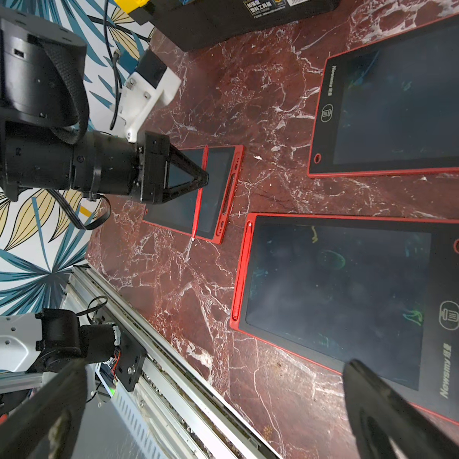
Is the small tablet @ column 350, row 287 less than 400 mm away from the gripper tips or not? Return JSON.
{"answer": true}
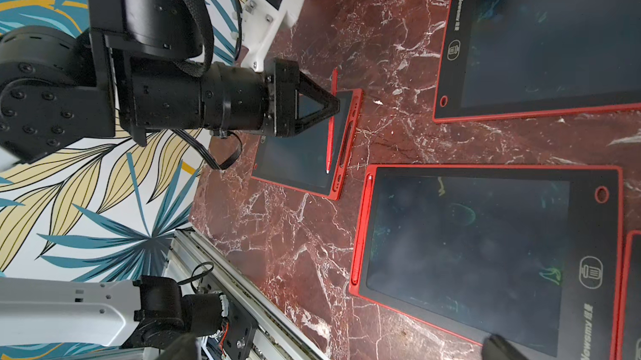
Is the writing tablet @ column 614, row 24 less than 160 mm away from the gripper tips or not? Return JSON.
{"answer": false}
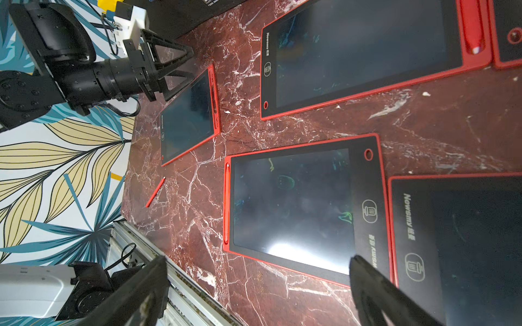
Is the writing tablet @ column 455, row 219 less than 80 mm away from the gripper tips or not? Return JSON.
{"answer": false}
